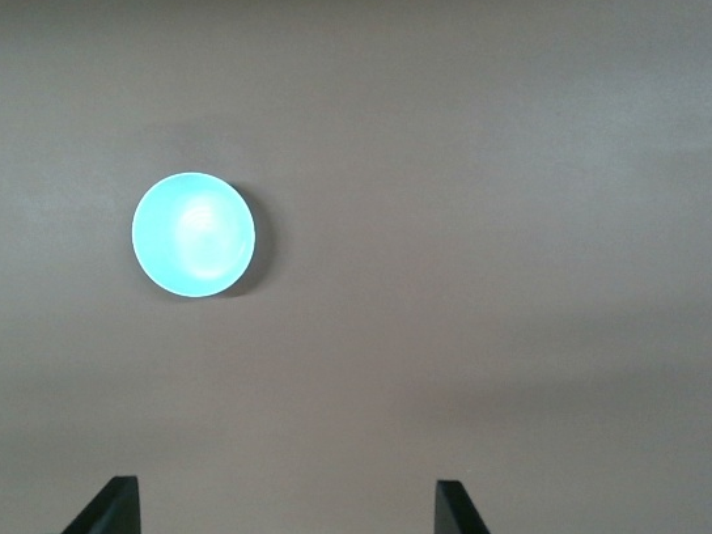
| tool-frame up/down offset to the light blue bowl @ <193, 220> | up by 10.6 centimeters |
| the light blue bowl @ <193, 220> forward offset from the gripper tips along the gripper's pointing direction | 37.3 centimeters |
